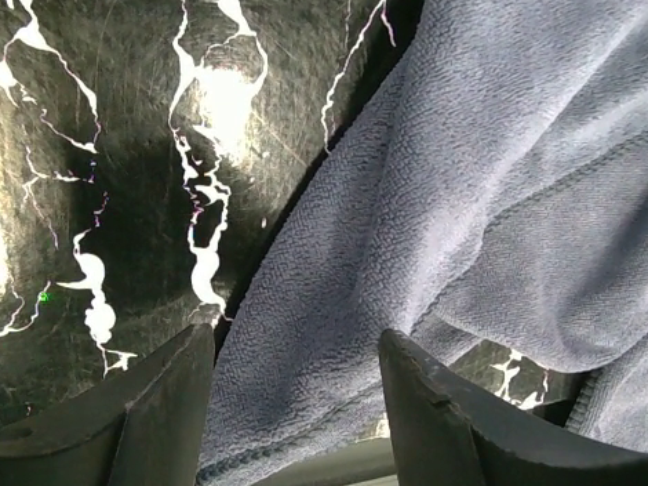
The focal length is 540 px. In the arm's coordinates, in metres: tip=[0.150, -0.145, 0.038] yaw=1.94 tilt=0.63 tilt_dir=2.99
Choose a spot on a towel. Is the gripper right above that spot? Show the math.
Towel: pixel (523, 188)
Spot straight below the gripper: (270, 313)
Offset right in the image: about 0.094 m
Offset up in the image: about 0.035 m
Image right, in the arm's axes = (cos(yaw), sin(yaw)) = (cos(1.94), sin(1.94)) = (-0.361, 0.933)
Image up, in the arm's axes = (-sin(yaw), cos(yaw)) = (-0.933, -0.361)
Move = offset right * image right + offset up * image up = 0.094 * (-0.361, 0.933) + 0.035 * (-0.933, -0.361) = (-0.067, 0.075) m
Target = tip + move = (0.150, -0.145) + (-0.067, 0.075) = (0.083, -0.070) m
Distance to move = sqrt((-0.067)^2 + 0.075^2) = 0.101 m
Lined up (within 0.02 m)? 0.101 >= 0.02, so no
